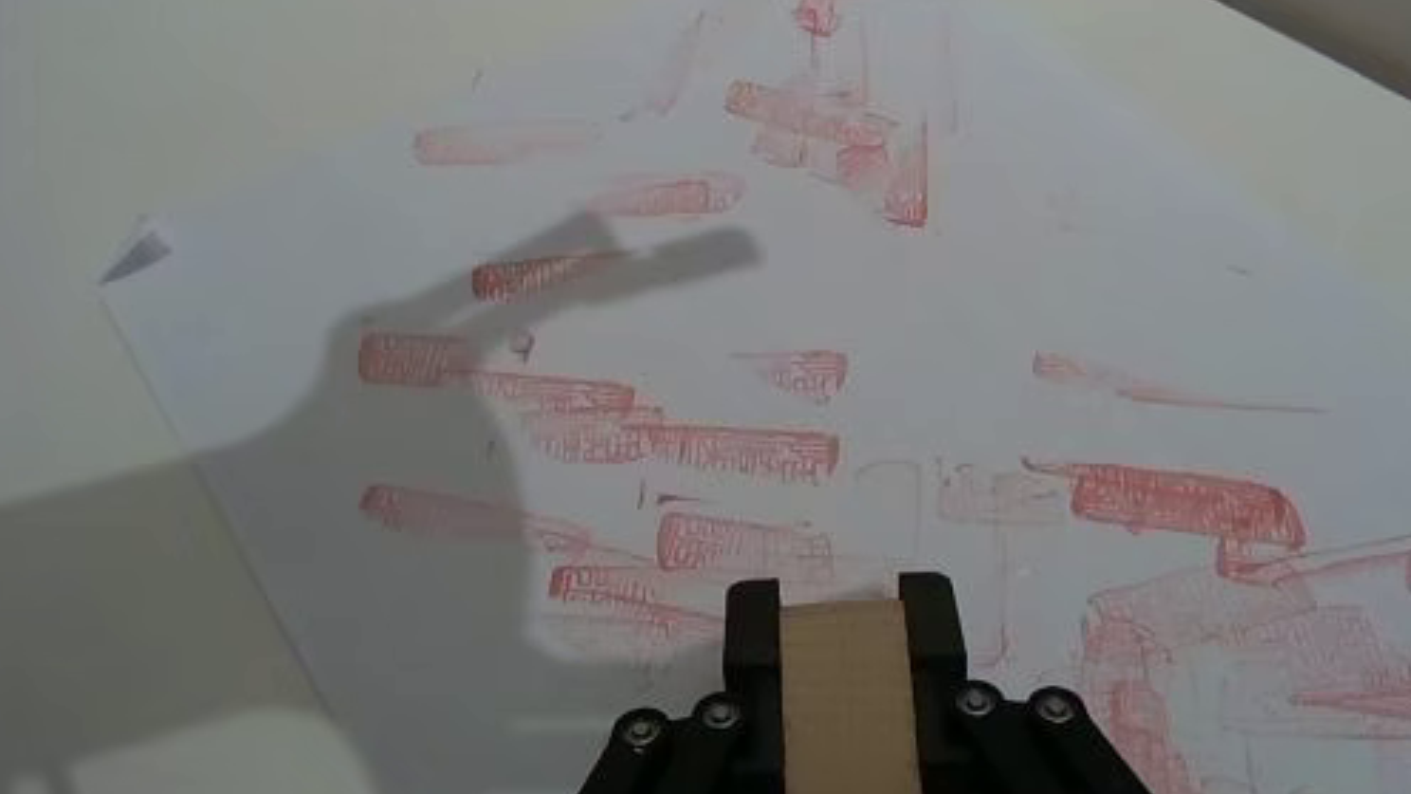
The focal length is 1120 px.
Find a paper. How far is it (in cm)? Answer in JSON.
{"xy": [618, 186], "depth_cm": 25.2}
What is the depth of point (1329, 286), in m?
0.24
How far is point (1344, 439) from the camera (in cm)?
21.7
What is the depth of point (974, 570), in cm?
19.9
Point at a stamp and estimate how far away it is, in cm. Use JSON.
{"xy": [849, 735], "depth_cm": 14.5}
